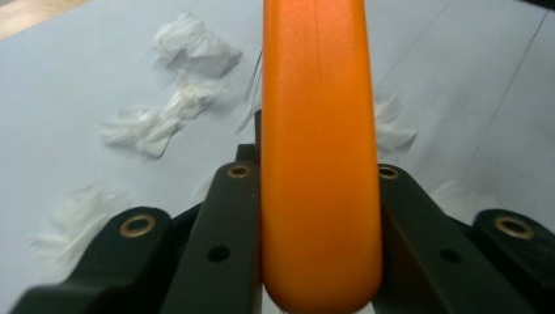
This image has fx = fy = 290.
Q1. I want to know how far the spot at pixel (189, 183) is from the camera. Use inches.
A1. 8 inches

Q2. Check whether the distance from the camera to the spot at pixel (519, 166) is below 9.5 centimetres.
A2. No

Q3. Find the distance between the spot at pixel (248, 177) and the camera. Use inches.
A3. 3 inches

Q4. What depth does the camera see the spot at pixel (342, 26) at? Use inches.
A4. 3 inches

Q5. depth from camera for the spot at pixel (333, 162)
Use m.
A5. 0.07 metres

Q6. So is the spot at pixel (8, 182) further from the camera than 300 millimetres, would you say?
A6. No

